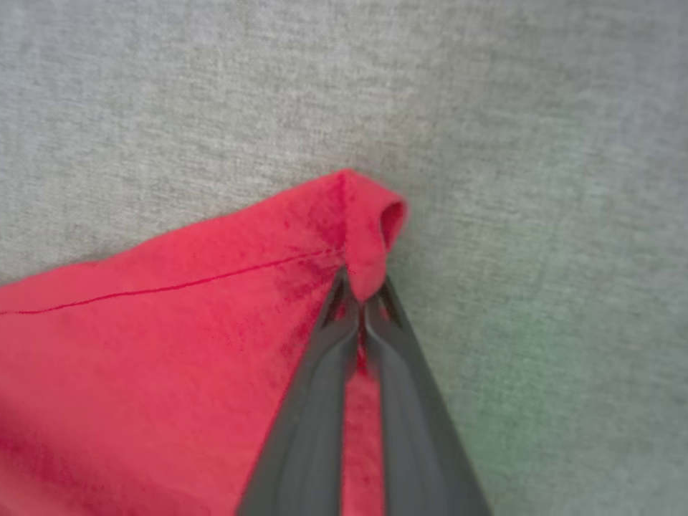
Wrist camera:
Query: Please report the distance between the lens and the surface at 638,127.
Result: Approx. 7.7cm
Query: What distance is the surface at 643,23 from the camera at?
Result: Approx. 7.2cm
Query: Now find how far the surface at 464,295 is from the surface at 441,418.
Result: Approx. 4.0cm
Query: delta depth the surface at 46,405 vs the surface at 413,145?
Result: Approx. 4.6cm
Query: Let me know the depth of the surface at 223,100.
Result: Approx. 9.3cm
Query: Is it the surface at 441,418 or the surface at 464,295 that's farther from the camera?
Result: The surface at 464,295
